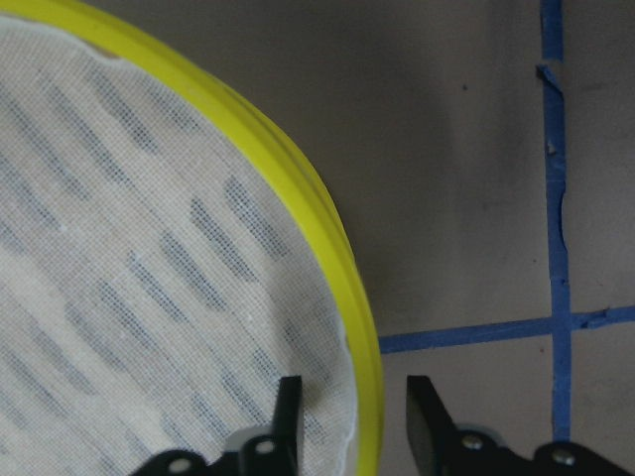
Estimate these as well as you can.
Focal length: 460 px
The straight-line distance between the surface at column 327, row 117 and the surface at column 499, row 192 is 9.4 cm.
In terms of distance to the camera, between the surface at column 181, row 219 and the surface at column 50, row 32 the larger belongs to the surface at column 181, row 219.
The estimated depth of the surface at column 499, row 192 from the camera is 23.1 cm.
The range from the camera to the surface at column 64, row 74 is 12.6 cm.
